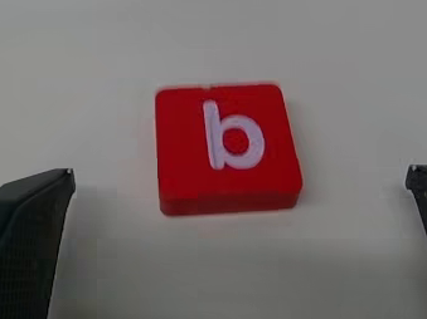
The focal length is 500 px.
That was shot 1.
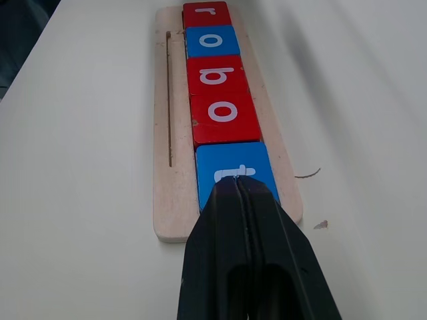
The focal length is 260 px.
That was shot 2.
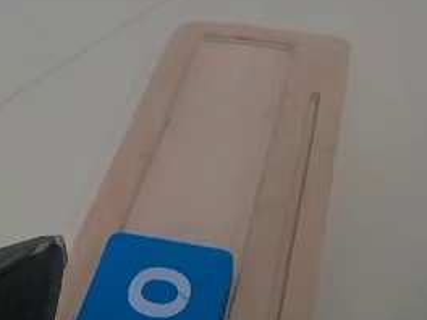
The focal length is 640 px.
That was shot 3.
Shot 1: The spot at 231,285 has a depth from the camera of 4.2 inches.
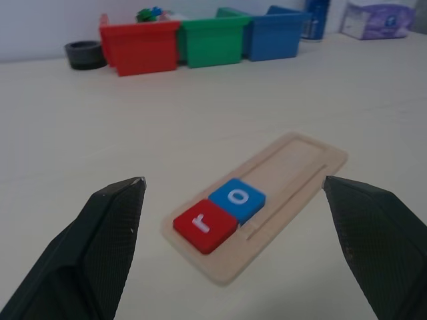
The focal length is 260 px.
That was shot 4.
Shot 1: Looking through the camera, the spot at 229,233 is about 4.4 inches away.
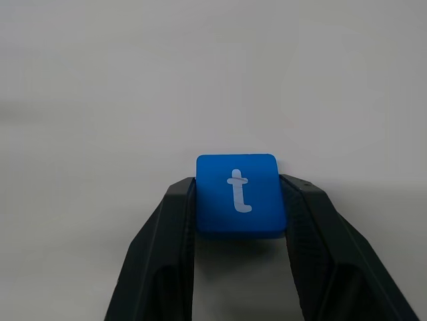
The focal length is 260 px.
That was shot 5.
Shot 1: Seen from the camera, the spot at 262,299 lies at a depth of 4.1 inches.
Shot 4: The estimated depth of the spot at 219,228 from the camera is 7.1 inches.
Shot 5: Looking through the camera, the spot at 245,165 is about 3.9 inches away.
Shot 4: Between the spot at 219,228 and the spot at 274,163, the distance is 3.8 inches.
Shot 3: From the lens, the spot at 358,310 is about 6.0 inches away.
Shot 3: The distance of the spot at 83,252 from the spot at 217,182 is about 1.7 inches.
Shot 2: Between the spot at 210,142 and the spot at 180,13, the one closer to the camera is the spot at 210,142.
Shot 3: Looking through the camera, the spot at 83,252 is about 6.5 inches away.
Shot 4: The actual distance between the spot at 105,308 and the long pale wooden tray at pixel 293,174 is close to 7.7 inches.
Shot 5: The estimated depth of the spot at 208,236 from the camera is 3.5 inches.
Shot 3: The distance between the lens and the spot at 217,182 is 7.1 inches.
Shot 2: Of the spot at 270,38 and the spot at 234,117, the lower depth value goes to the spot at 234,117.
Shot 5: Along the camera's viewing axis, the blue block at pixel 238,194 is 3.7 inches out.
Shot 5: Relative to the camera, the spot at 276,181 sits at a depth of 3.8 inches.
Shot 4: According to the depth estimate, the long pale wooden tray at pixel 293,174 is 9.2 inches from the camera.
